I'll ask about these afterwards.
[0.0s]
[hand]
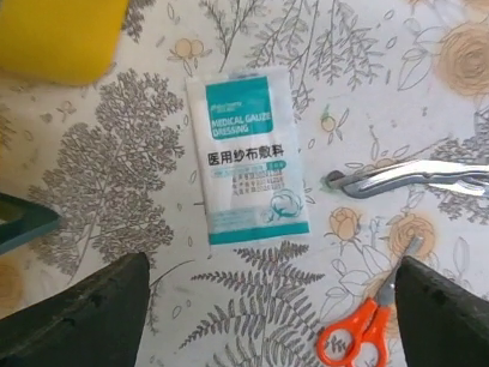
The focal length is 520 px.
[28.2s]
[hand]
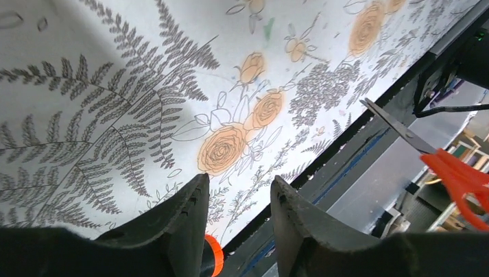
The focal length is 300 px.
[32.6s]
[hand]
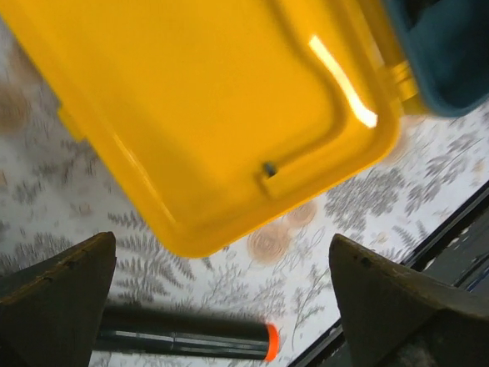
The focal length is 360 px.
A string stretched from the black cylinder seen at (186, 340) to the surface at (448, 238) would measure 29 centimeters.
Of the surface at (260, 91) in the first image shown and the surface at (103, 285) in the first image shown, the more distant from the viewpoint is the surface at (260, 91) in the first image shown.
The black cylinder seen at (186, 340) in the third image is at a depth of 28 centimeters.
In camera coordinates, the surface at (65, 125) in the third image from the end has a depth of 31 centimeters.
